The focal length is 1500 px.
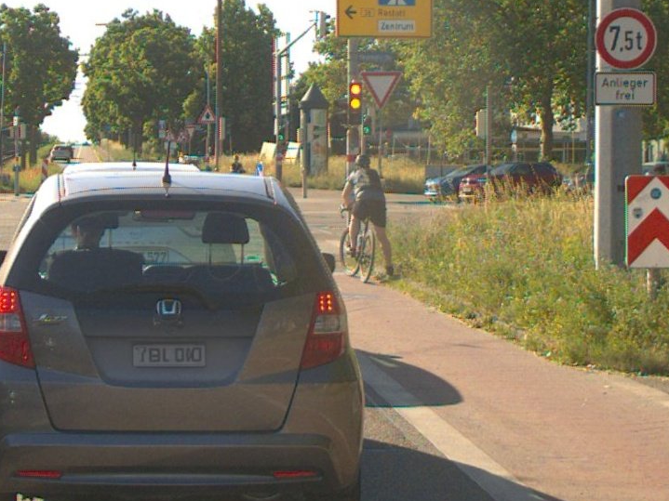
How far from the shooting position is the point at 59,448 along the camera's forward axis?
19.2 ft

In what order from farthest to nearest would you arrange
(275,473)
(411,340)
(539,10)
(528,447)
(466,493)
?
(539,10) > (411,340) > (528,447) > (466,493) > (275,473)

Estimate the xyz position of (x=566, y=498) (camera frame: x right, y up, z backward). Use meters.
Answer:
(1.10, -1.13, -7.41)

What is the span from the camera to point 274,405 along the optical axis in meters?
5.94

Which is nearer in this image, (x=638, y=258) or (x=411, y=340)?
(x=638, y=258)

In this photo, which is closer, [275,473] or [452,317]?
[275,473]

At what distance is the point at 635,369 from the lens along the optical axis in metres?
12.4

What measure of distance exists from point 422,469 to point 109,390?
2.63 metres

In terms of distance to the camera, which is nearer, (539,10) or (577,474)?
(577,474)

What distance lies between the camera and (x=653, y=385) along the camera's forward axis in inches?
456

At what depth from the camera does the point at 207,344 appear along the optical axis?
5.94 m

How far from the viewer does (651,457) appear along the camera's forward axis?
859 centimetres

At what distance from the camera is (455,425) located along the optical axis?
9.52 metres

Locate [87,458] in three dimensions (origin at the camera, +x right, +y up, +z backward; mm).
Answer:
(-954, -771, -5808)

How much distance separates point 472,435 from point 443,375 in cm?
271

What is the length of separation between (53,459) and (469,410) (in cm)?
472

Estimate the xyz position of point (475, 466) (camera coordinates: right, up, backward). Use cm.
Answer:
(75, -109, -818)

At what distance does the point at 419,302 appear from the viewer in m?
18.0

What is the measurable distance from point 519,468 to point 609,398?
2732 mm

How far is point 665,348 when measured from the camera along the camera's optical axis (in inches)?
504

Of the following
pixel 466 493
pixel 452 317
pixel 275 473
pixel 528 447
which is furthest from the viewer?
pixel 452 317

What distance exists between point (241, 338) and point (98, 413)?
24.7 inches

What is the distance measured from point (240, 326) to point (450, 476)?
7.50ft
